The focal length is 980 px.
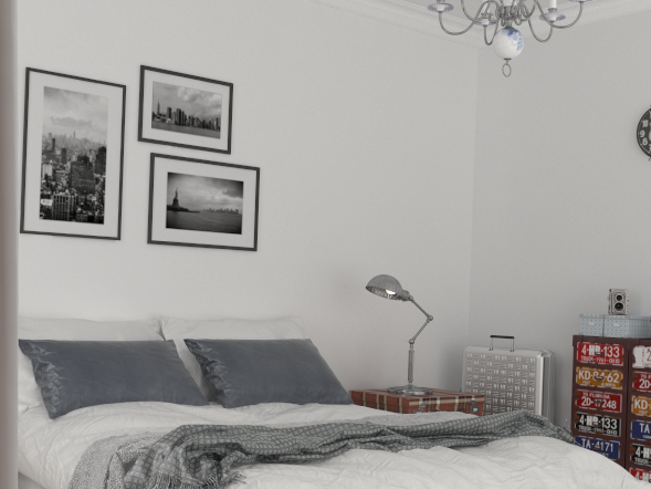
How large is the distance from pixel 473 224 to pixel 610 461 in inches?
121

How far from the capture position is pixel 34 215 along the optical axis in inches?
189

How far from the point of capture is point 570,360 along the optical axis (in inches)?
245

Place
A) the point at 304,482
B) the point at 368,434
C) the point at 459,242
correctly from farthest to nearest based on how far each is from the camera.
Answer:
the point at 459,242 > the point at 368,434 > the point at 304,482

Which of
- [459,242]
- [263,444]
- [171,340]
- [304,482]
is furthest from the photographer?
[459,242]

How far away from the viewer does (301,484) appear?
3.06m

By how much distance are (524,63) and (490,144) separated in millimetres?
582

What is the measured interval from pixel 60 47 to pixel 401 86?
240cm

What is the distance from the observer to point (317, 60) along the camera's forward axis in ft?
19.8

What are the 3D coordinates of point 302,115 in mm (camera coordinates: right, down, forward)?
(-141, -772, 5936)

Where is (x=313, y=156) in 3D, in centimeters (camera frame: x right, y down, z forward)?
(-7, -53, 599)

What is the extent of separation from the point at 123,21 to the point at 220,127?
78cm

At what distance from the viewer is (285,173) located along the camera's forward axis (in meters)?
5.85

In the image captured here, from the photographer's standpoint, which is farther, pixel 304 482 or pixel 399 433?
pixel 399 433

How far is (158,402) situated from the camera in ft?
14.5

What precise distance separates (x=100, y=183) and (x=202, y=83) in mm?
860

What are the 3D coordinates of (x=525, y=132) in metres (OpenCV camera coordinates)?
(1.33, -0.75, 6.62)

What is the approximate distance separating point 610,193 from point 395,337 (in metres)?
1.63

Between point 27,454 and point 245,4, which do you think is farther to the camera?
point 245,4

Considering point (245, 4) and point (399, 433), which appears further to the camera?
point (245, 4)

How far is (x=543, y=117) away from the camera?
6.52 meters

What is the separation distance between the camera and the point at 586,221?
6.20 m

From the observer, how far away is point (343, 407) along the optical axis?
4722mm
